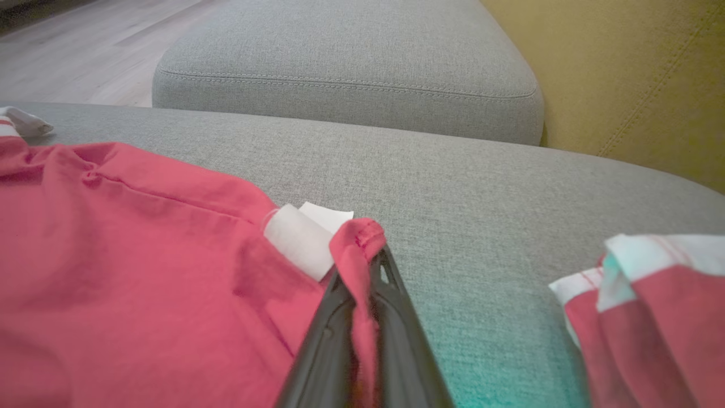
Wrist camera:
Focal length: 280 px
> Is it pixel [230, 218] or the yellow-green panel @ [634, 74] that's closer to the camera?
Pixel [230, 218].
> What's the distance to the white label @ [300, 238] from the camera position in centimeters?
About 10.5 centimeters.
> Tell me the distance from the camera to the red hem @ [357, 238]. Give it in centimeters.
About 10.1 centimeters.
